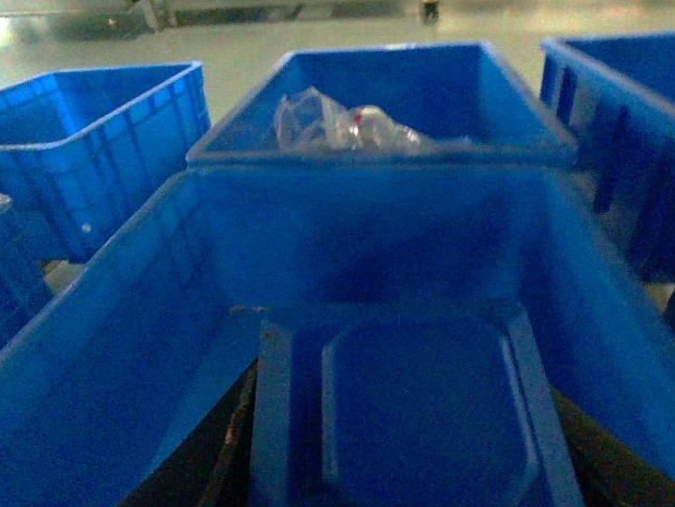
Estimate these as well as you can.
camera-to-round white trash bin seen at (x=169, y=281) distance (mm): not in frame
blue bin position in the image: (x=110, y=352)
